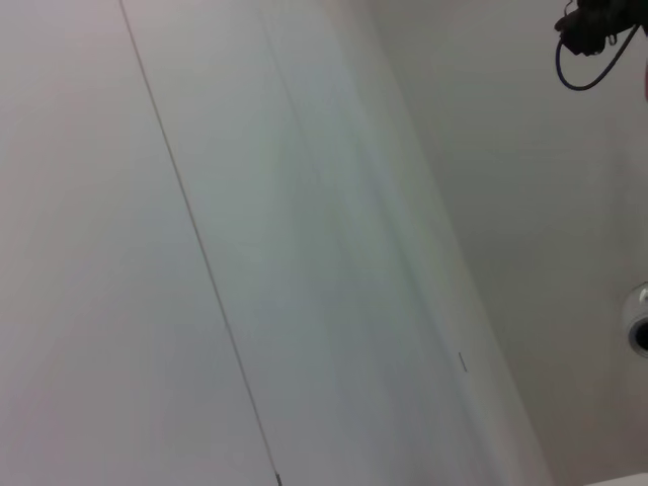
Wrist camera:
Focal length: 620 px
Q: Which is at a greater distance from the camera, the spot at x=541, y=270 or the spot at x=102, y=139?
A: The spot at x=541, y=270, by depth.
Q: Quick sanity check: the spot at x=643, y=227 more than 3 m out from the camera?
A: no
Q: Need depth of the spot at x=491, y=85 from the camera.
A: Approximately 1.46 m.
Q: Say whether the spot at x=479, y=234 sits closer to the lens than the spot at x=366, y=280 does.
A: no
Q: From where this photo was taken, how far away is the spot at x=636, y=232?
A: It's roughly 1.34 m from the lens.
Q: Give the 3D distance separating the spot at x=366, y=280 and the spot at x=541, y=270.
A: Straight line: 0.60 m.
Q: What is the Euclidean distance between the spot at x=636, y=232 and the spot at x=491, y=85?
A: ~0.46 m
Q: how far is the spot at x=102, y=139 from the spot at x=643, y=227 in real life
A: I'd say 1.17 m.
